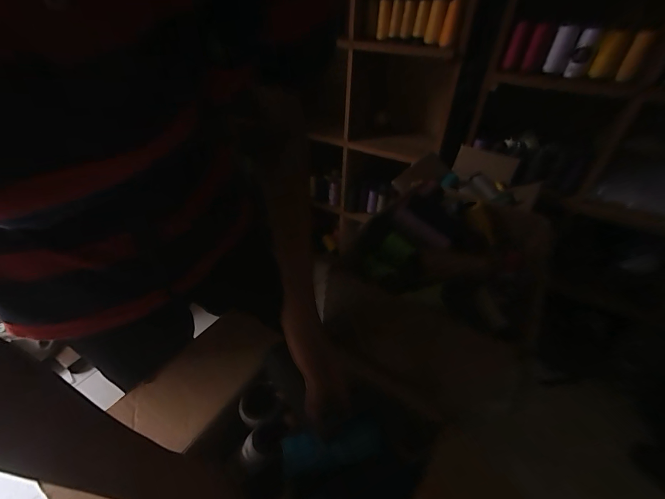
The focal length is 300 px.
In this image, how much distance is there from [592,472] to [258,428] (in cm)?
130.7

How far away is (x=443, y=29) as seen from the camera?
2.719 ft

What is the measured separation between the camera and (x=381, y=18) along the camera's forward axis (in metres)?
0.921

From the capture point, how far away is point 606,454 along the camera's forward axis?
996 mm

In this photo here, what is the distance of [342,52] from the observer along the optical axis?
103.9 centimetres

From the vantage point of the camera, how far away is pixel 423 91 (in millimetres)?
974

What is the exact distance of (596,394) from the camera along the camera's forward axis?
106.3 cm

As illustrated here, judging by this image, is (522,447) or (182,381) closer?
(182,381)

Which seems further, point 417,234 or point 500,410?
point 500,410

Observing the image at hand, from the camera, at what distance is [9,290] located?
309mm

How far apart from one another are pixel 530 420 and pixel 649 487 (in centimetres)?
33.7

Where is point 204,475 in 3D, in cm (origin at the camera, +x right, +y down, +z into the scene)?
(-13.4, 23.7, 31.9)

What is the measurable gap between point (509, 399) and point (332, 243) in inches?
38.75

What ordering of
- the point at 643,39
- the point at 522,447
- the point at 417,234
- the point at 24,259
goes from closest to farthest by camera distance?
1. the point at 24,259
2. the point at 417,234
3. the point at 643,39
4. the point at 522,447

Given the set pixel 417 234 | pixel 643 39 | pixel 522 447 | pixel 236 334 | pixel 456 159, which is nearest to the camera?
pixel 236 334

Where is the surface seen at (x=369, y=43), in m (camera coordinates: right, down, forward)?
(0.120, -0.661, 0.978)

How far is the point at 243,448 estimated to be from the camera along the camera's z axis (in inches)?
13.65

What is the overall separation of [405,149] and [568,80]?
0.493 metres

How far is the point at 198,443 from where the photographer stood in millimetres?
336

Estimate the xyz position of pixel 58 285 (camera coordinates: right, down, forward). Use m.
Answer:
(-0.303, 0.039, 0.336)

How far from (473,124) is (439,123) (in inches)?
4.28

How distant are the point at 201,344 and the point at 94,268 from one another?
17.0 centimetres

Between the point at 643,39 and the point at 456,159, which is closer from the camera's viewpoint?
the point at 643,39
